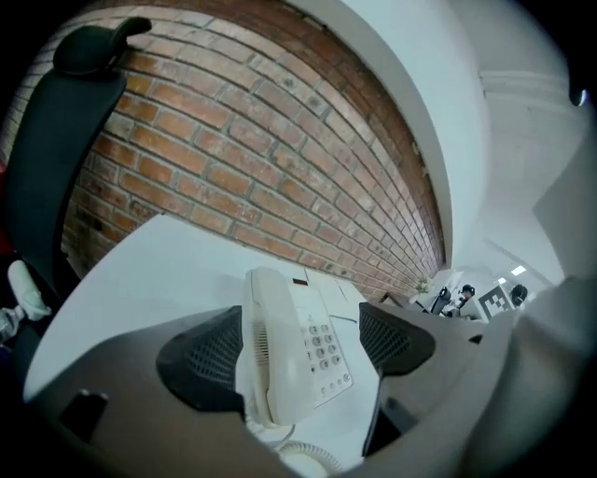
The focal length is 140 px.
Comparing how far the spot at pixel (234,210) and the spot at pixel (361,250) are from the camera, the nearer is the spot at pixel (234,210).
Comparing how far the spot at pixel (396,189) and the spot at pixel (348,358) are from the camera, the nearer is the spot at pixel (348,358).
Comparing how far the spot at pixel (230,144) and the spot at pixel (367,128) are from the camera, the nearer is the spot at pixel (230,144).
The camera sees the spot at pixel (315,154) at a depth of 36.5 centimeters.
